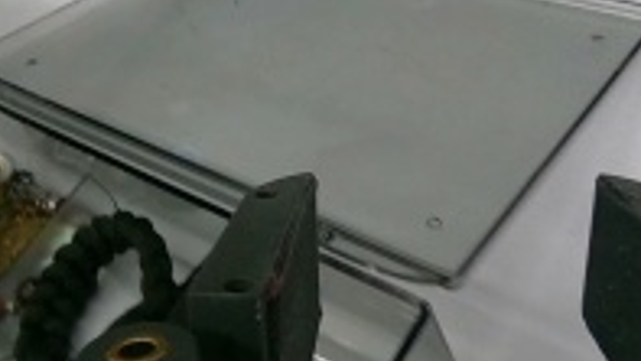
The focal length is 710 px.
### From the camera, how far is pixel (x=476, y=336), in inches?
around 7 inches

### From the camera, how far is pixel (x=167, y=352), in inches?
around 3 inches

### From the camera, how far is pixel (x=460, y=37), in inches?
around 9 inches

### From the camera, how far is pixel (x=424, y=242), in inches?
around 7 inches

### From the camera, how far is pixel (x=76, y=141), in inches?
around 7 inches

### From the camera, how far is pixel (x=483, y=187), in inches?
around 8 inches

